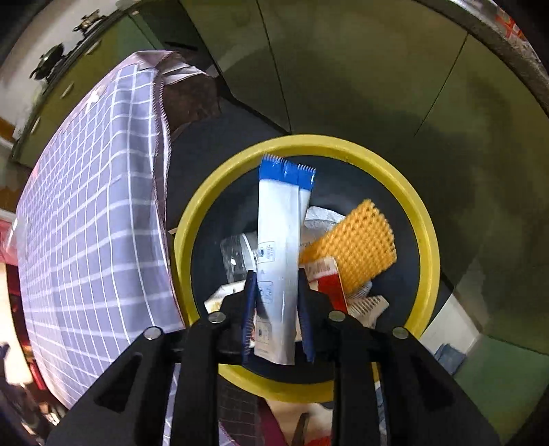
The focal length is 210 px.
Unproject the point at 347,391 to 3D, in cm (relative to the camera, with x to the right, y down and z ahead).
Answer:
(2.0, 4.4, 4.1)

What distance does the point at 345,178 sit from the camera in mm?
184

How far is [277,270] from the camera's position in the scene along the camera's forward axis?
0.104m

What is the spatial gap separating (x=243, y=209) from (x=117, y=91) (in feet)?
0.737

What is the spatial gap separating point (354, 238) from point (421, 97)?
286 millimetres

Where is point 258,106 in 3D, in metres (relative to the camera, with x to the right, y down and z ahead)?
(-0.059, -0.516, 0.802)

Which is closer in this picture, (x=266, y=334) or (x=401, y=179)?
(x=266, y=334)

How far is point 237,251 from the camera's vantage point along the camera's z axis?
19.4 cm

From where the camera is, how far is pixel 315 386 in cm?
13.5

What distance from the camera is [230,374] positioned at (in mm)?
141

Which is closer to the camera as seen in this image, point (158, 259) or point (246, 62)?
point (158, 259)

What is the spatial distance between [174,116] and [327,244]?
0.360 meters

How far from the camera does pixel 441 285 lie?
648 millimetres

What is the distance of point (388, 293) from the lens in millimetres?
160

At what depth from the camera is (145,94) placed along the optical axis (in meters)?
0.180

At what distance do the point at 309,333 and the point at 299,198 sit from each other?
69mm

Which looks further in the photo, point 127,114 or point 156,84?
point 156,84
